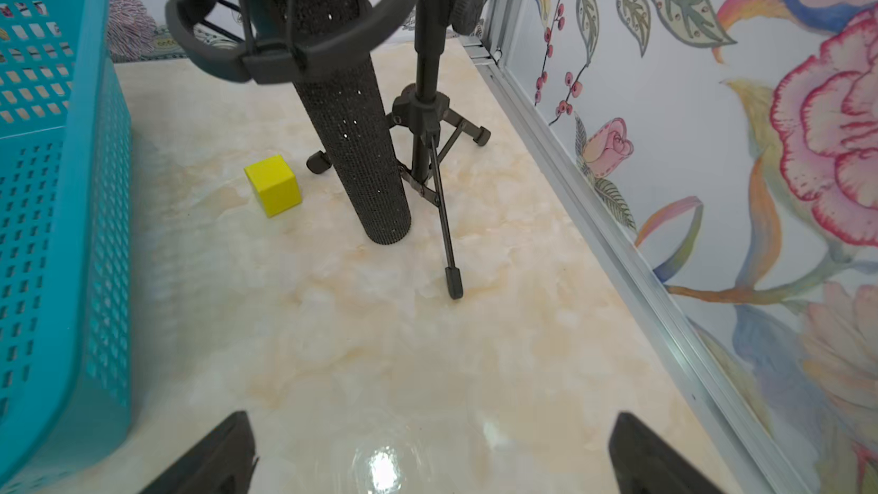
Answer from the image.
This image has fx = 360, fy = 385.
How close are the fingertips to the basket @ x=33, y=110, distance-wise, in cm? A rough figure will do.

42 centimetres

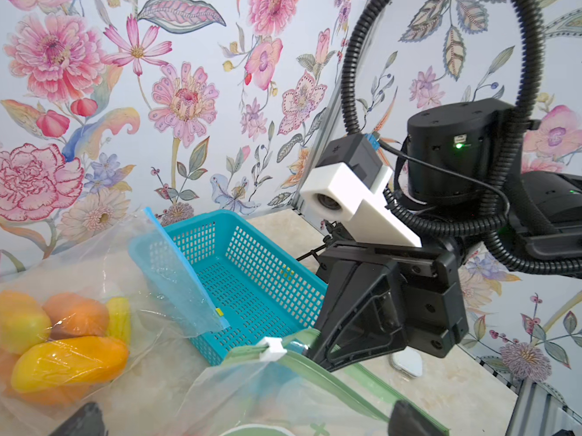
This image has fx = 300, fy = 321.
How close are the fingertips to the mango @ x=83, y=360, distance-wise, in cm? A rough figure will do.

30 centimetres

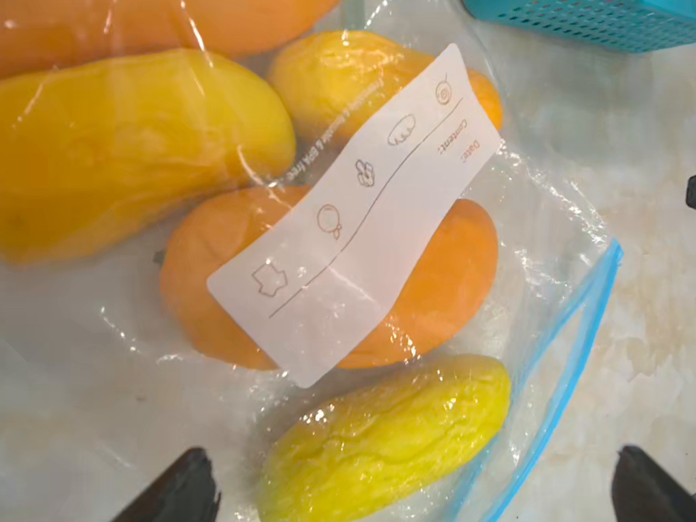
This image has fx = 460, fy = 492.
How close are the fingertips to the bag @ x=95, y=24, distance-wise, in cm? A rough figure will do.

15 centimetres

